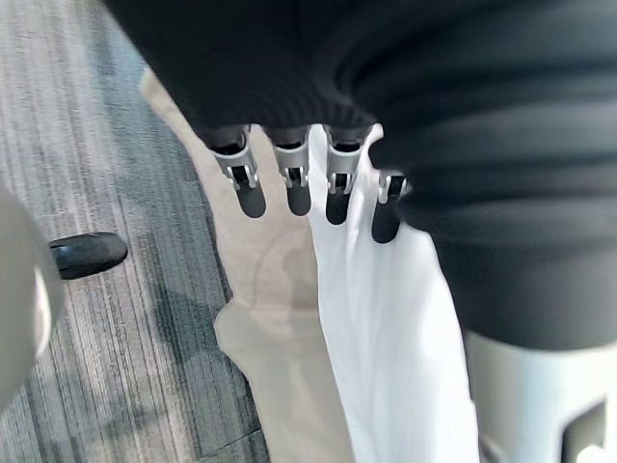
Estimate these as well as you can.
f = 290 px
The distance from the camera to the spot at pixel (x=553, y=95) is 4.3 cm.
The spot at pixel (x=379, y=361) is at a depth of 14.3 cm.
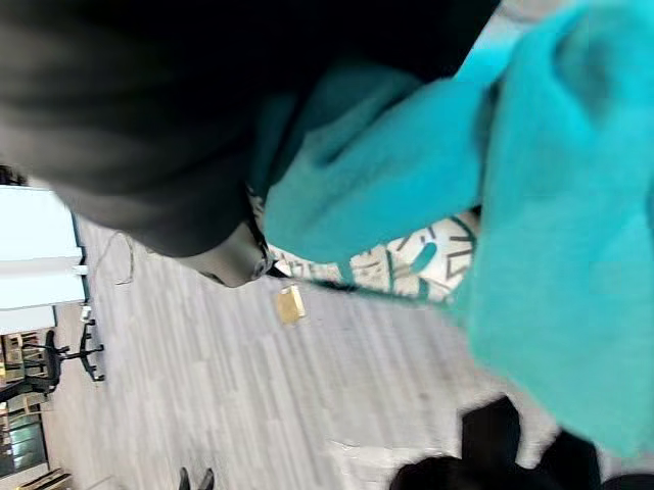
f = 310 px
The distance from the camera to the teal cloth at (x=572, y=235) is 5.3 cm.
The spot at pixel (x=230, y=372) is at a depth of 140.3 cm.
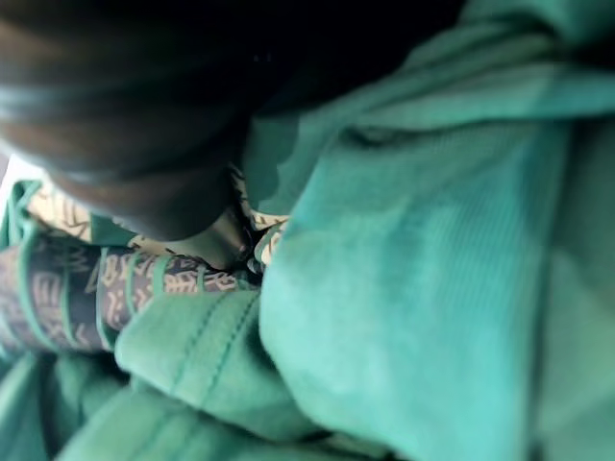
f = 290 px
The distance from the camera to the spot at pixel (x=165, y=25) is 4.8 cm.
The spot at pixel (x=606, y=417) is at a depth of 3.8 cm.
